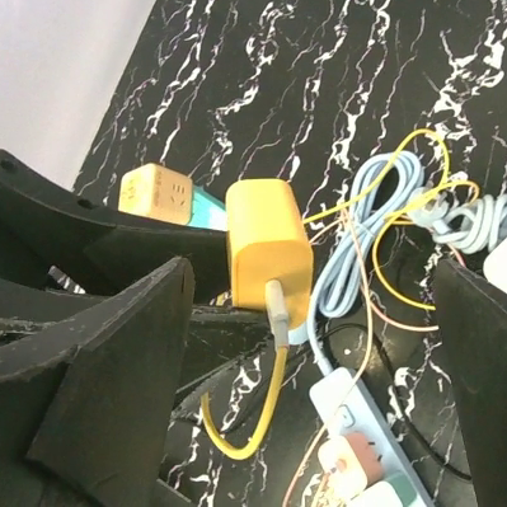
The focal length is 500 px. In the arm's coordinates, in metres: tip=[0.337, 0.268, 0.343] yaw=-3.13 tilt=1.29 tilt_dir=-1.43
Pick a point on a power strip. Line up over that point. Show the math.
Power strip: at (360, 414)
Where the gripper would land: (478, 360)
Error right in the image ≈ -0.099 m
Error up in the image ≈ -0.042 m
Image right, in the arm's axes = (cos(yaw), sin(yaw)) = (cos(-3.13), sin(-3.13)) = (-1.000, -0.012)
Image up, in the arm's axes = (-sin(yaw), cos(yaw)) = (0.012, -1.000)
Move = error right × image right + error up × image up = -0.099 × (-1.000, -0.012) + (-0.042) × (0.012, -1.000) = (0.098, 0.043) m
New position = tip + move = (0.337, 0.268) + (0.098, 0.043) = (0.435, 0.311) m
Length of the move = √(0.098² + 0.043²) = 0.107 m
Lined up before moving (within 0.02 m)? 0.107 ≥ 0.02, so no
